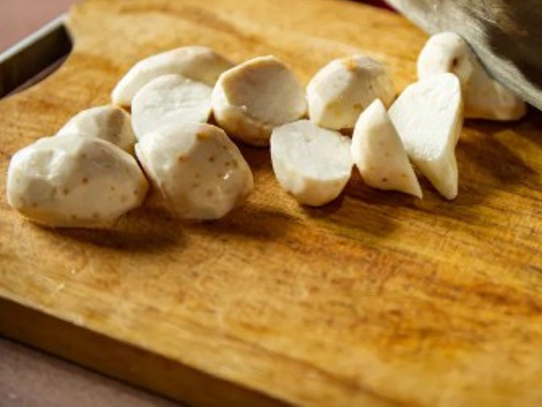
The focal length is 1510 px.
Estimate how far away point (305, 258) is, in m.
0.667
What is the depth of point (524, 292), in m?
0.651
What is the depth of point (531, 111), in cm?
76.3
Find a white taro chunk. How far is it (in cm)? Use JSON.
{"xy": [75, 182], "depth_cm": 66.6}
